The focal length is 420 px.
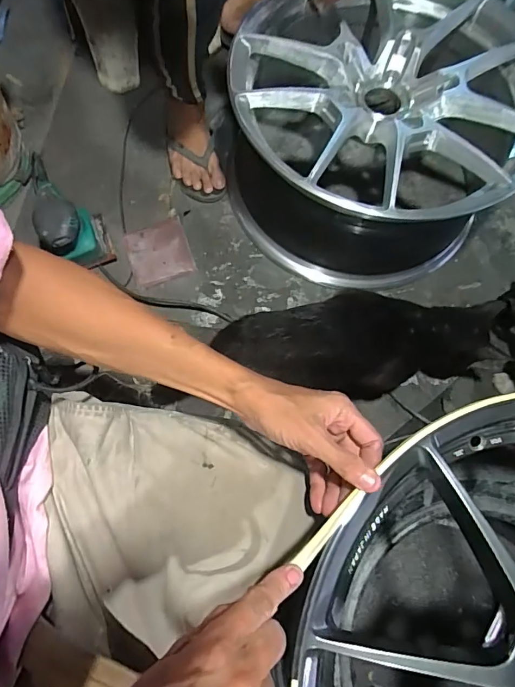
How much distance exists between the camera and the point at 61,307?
330 millimetres

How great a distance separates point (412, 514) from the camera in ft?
1.937

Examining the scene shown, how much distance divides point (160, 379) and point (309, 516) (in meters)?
0.201

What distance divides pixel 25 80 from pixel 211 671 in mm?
1243

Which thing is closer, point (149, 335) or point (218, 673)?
point (218, 673)

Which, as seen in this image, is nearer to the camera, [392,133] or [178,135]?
[392,133]

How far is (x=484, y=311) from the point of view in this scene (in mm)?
695

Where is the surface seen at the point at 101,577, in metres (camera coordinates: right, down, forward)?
(-0.146, 0.219, 0.386)

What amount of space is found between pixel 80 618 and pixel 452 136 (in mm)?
764

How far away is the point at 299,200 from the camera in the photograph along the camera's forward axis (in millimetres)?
738

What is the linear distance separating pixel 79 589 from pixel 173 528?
0.095m

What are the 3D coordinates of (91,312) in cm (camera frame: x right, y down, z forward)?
(-13.7, -2.6, 33.9)

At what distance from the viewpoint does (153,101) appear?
90.5 centimetres

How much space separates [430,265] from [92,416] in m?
0.710

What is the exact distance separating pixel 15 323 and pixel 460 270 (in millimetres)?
810

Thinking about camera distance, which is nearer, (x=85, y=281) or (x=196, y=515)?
(x=85, y=281)

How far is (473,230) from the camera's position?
0.897 m

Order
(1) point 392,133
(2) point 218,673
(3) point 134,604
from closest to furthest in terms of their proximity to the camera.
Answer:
(2) point 218,673 < (3) point 134,604 < (1) point 392,133

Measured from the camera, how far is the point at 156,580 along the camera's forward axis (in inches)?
15.47

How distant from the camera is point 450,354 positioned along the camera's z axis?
677 mm

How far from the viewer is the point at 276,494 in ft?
1.348

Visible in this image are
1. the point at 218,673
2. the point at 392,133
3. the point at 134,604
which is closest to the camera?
the point at 218,673

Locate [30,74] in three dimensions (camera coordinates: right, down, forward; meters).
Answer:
(-0.566, -0.669, 1.018)
